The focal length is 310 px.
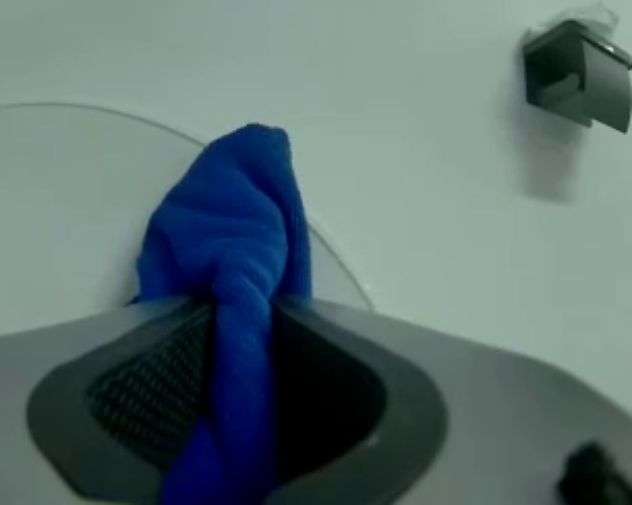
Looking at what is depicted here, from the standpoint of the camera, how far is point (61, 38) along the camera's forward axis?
0.259 m

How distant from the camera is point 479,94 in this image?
0.397m

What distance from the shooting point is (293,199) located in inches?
4.70

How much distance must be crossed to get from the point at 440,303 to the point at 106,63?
53.9 centimetres

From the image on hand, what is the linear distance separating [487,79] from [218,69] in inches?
15.19

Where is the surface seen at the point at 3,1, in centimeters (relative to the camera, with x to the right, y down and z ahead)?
(-47.0, -34.6, 21.3)

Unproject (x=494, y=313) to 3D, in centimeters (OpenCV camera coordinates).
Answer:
(25.2, 9.6, 45.4)

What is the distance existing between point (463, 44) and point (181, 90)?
406 mm

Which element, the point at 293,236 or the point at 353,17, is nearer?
the point at 293,236

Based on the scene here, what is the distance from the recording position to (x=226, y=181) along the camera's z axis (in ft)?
0.368

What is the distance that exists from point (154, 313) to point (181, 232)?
3.3cm

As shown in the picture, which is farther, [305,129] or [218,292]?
[305,129]

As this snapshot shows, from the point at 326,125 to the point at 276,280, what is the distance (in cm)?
29.5

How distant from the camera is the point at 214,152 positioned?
4.46 inches

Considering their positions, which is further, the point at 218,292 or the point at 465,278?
the point at 465,278

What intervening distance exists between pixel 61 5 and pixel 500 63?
66.8 centimetres

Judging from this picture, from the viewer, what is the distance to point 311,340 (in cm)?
9.2

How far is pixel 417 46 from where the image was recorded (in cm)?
36.6

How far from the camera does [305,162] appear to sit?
36.2 cm

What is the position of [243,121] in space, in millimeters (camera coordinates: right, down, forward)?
(-83, -152, 337)

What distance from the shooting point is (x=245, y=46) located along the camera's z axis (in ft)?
1.049
